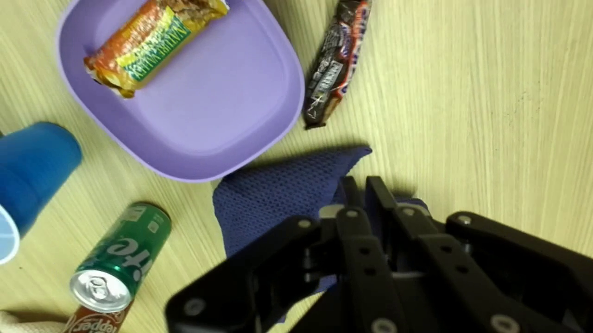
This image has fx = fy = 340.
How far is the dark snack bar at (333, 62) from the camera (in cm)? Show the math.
Real span ≈ 3.6 cm
Edge pixels: (316, 56), (355, 70)
Apparent span = sqrt((355 - 316)^2 + (70 - 56)^2) = 41 px
Depth = focal length * real span / apparent span = 340 * 3.6 / 41 = 29.9 cm
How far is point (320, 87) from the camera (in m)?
0.299
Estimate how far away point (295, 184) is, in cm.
33.2
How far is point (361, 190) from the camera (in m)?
0.366
